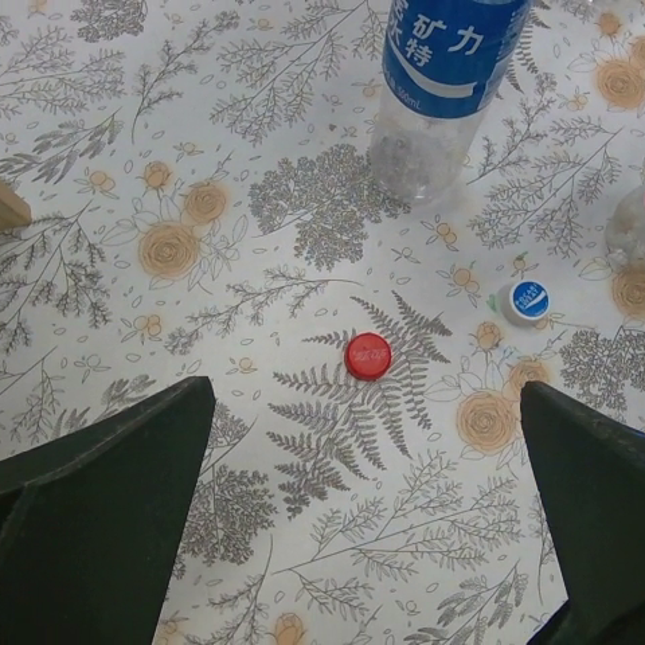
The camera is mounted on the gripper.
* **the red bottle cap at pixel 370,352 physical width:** 30 millimeters
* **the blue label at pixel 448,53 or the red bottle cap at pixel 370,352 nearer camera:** the blue label
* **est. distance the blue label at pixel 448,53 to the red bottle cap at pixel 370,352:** 175 millimeters
